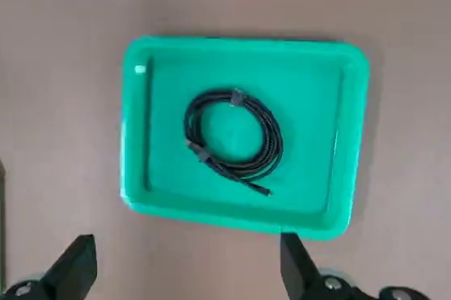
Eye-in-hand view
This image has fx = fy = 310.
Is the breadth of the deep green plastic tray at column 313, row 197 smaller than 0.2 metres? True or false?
false

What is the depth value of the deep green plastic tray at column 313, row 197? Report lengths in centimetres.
44.7

